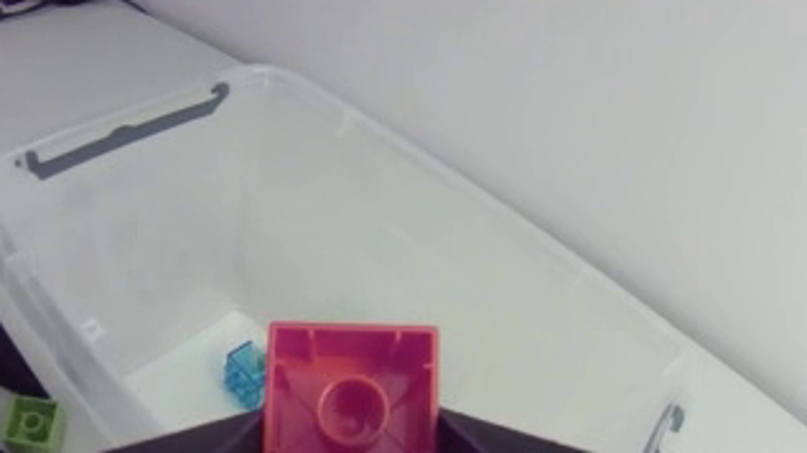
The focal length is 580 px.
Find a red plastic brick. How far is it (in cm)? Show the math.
Location: (350, 405)
Endpoints: (266, 409), (436, 409)
Apparent span = 436 - 266 = 170 px
True span ≈ 3.1 cm
Depth = focal length × true span / apparent span = 580 × 3.1 / 170 = 10.6 cm
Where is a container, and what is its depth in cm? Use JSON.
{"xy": [232, 209], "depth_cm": 35.5}
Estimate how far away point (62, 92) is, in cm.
57.4
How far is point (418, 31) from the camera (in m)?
0.543
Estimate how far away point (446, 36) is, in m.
0.527
